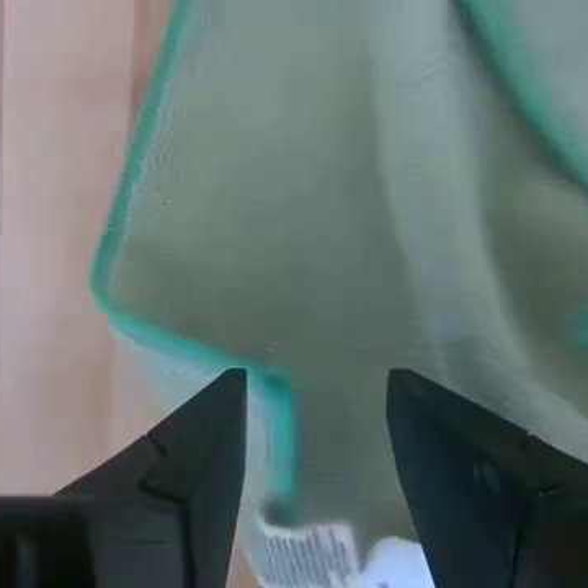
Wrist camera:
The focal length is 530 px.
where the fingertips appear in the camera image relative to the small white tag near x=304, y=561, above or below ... above
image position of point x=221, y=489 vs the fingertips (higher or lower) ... lower
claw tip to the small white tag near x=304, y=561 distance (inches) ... 3
